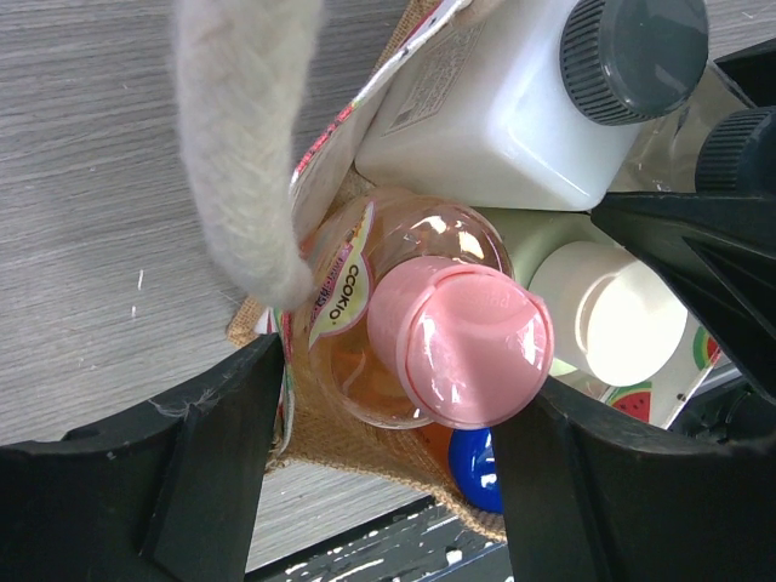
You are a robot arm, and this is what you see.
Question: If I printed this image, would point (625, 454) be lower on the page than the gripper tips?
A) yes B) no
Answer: A

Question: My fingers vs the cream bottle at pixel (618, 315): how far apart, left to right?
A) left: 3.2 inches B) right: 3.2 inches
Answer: B

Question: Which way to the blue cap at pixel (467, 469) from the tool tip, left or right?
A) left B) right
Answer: B

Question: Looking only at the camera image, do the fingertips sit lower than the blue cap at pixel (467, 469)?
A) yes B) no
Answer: B

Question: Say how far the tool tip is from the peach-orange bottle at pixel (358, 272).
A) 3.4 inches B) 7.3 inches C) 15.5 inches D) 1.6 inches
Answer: D

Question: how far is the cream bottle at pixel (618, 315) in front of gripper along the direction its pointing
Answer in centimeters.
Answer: 1.4 centimeters

